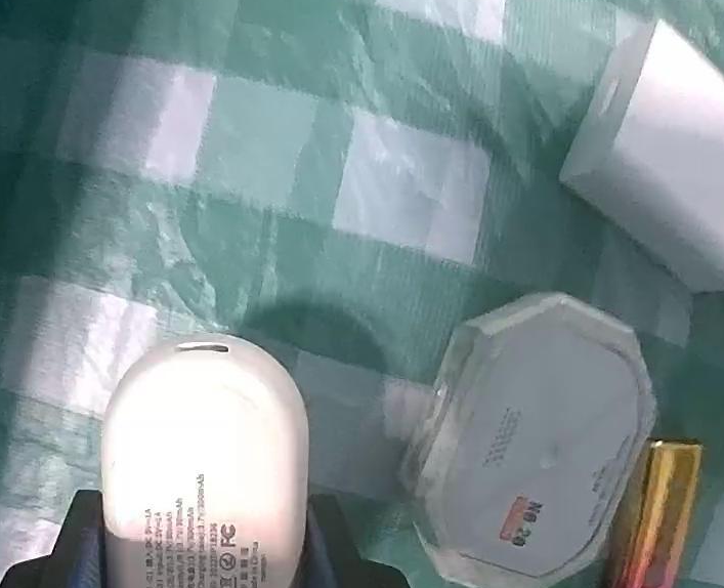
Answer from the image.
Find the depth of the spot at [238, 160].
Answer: 14.5 centimetres
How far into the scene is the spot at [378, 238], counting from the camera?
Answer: 15.0 centimetres
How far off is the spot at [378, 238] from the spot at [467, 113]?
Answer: 4.0 centimetres
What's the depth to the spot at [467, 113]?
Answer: 15.4 centimetres
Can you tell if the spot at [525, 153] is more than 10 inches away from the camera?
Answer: no
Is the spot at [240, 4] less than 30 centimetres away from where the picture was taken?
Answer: yes
